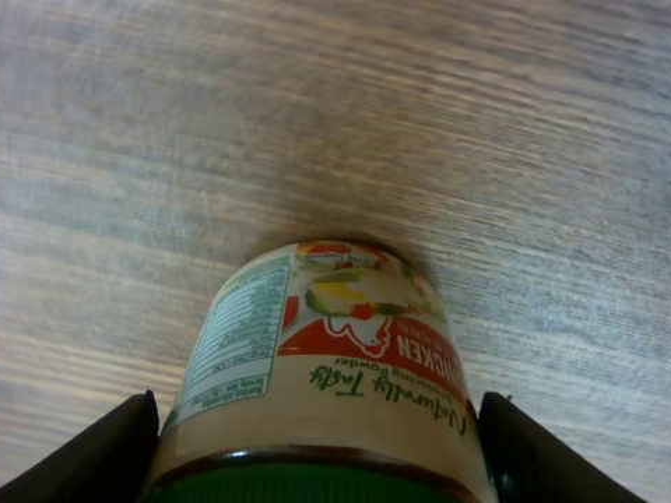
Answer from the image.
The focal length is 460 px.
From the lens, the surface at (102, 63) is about 94 mm away.
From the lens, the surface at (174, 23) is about 89 mm away.
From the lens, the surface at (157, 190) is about 111 mm away.
